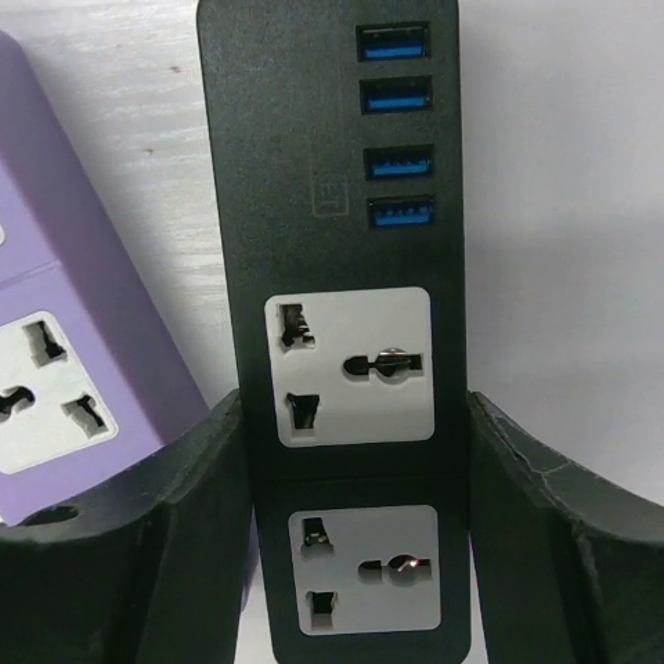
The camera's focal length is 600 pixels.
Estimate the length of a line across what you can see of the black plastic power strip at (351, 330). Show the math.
Real span ≈ 4.7 cm
Endpoints: (233, 334), (464, 327)
Span in pixels = √((464 − 233)² + (334 − 327)²) = 231 px
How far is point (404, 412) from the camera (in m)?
0.127
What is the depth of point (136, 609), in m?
0.062
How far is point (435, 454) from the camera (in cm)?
12.9
